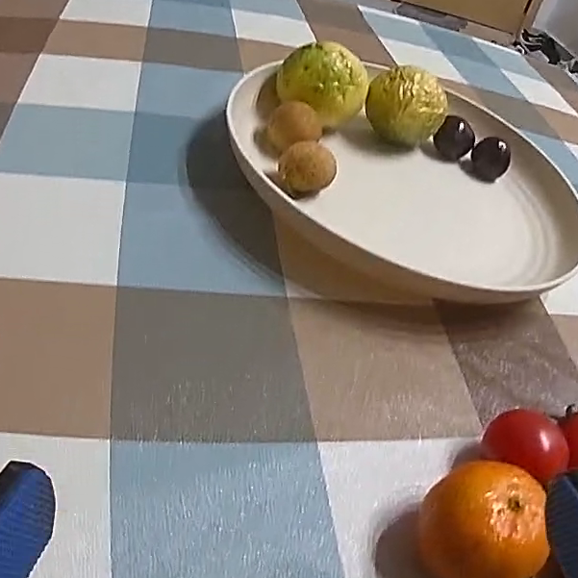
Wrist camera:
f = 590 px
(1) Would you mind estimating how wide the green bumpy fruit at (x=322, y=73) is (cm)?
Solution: 5.3 cm
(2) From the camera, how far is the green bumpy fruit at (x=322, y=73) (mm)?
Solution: 329 mm
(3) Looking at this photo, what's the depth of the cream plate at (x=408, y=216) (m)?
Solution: 0.322 m
